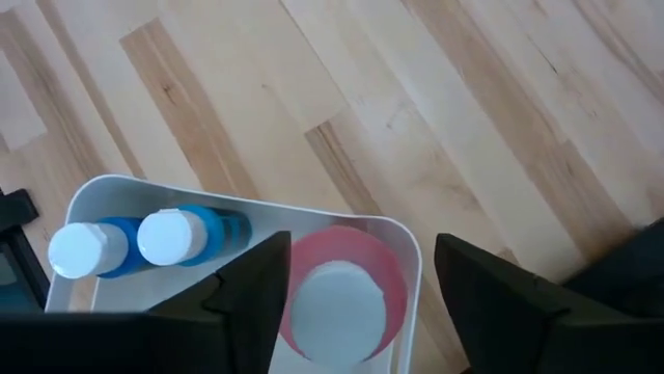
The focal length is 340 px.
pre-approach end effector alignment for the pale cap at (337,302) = left 0.9cm; down 0.7cm
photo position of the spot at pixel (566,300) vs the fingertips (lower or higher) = lower
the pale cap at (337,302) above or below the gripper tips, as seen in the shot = below
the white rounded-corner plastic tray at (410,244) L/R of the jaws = right
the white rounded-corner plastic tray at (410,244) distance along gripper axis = 6.3cm
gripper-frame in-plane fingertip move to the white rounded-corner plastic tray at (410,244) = right 3.1cm; down 3.6cm
